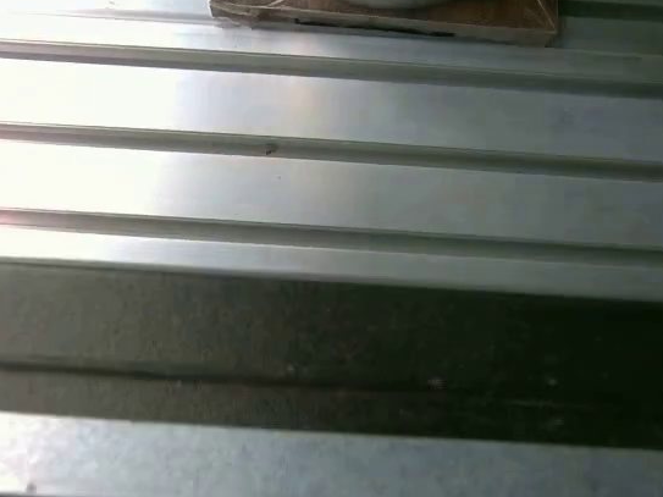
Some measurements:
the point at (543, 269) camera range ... 216 millimetres.
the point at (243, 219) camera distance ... 213 millimetres.
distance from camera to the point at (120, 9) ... 227 millimetres.
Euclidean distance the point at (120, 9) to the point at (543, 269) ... 229 millimetres.
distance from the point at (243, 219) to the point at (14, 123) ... 114 millimetres.
